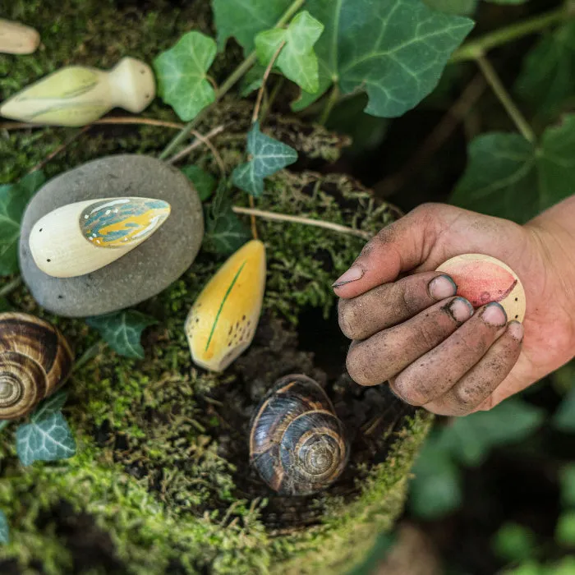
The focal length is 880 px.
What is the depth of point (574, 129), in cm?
34.1
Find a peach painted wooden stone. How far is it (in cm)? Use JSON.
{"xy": [487, 282], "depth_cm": 27.2}
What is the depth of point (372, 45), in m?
0.314
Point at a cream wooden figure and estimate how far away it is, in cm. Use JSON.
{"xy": [93, 234], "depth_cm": 28.4}
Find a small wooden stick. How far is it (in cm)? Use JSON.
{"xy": [303, 220], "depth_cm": 32.3}
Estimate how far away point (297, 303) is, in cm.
32.5
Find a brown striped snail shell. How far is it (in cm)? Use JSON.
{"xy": [297, 438], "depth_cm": 29.1}
